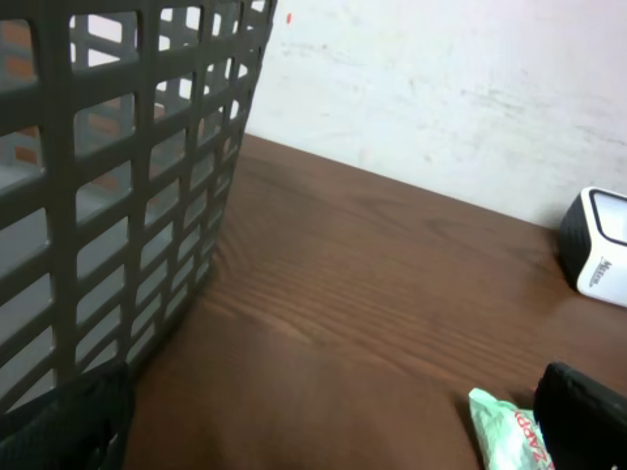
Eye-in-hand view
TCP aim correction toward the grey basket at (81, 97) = 0.06m to the left and 0.06m up
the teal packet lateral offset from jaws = 0.11m to the right
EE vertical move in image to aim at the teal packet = down
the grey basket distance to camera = 0.11m
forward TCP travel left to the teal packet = 0.11m
